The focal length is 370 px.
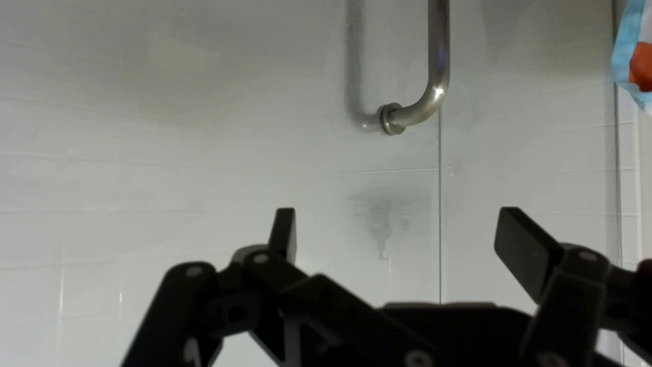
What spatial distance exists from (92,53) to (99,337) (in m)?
0.248

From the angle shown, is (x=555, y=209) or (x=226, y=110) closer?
(x=226, y=110)

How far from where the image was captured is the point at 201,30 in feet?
1.205

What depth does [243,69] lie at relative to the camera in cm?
39.6

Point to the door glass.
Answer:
(204, 153)

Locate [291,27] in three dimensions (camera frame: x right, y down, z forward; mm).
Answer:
(-42, -181, 427)

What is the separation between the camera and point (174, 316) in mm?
89

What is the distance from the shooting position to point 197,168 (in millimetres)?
375

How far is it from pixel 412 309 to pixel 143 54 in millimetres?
344

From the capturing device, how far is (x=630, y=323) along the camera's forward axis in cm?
11.4

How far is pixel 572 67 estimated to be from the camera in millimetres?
535

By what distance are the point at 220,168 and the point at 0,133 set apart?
174 millimetres

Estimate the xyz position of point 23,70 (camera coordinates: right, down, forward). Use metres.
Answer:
(-0.236, -0.089, 0.290)

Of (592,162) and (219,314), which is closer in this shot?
(219,314)

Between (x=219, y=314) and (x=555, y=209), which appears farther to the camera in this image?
(x=555, y=209)

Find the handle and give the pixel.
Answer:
(439,46)

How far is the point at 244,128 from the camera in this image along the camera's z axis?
402 millimetres

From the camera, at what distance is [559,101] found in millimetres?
547

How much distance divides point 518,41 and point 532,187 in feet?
0.730
